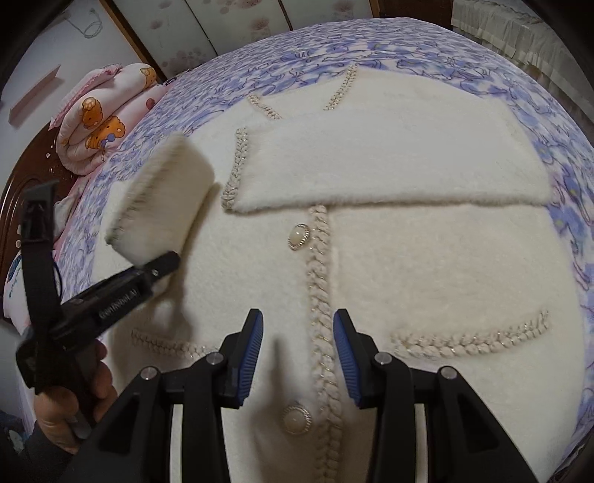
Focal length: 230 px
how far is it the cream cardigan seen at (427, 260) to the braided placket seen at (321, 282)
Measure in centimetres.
8.0 cm
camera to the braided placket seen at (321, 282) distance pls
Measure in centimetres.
16.1 cm
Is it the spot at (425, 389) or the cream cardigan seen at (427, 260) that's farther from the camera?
the cream cardigan seen at (427, 260)
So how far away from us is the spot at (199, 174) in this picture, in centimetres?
21.4 cm
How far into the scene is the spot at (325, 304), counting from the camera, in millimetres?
153 mm
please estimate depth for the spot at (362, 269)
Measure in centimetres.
15.8 cm
